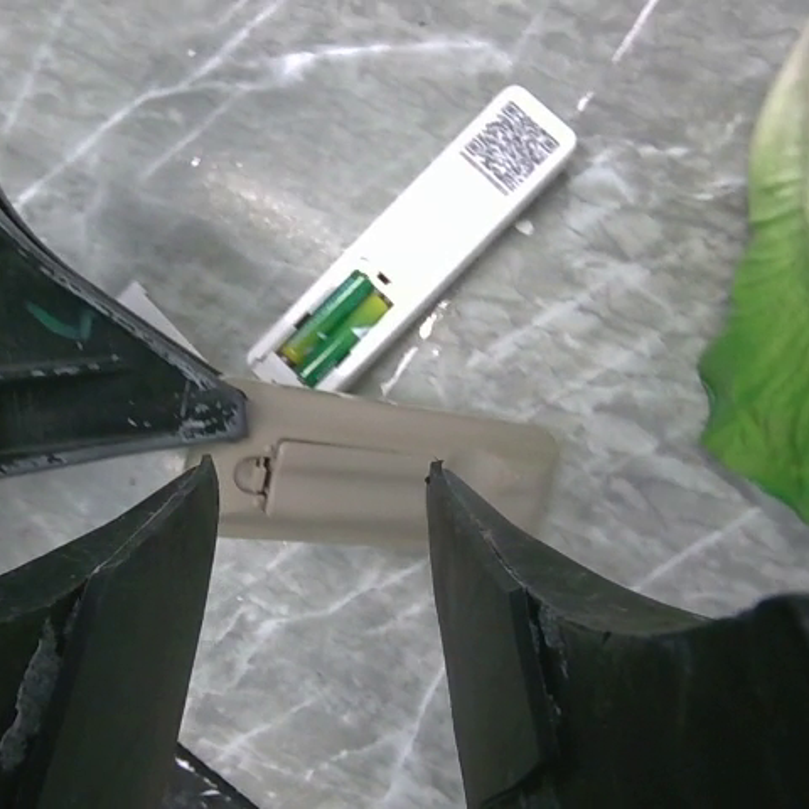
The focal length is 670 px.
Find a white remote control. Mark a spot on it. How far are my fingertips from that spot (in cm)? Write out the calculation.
Where the fingertips would meet: pixel (318, 483), depth ≈ 14.9 cm
White remote control: pixel (388, 278), depth ≈ 25.3 cm
Forward = object depth - fingertip depth = 25.3 - 14.9 = 10.4 cm
Right of the fingertips ≈ 2.3 cm
Down from the fingertips ≈ -6.5 cm
Total distance = sqrt(forward^2 + right^2 + down^2) = sqrt(10.4^2 + 2.3^2 + (-6.5)^2) = 12.5 cm
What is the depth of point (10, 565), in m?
0.289
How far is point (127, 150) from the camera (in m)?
0.292
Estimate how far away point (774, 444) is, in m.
0.216
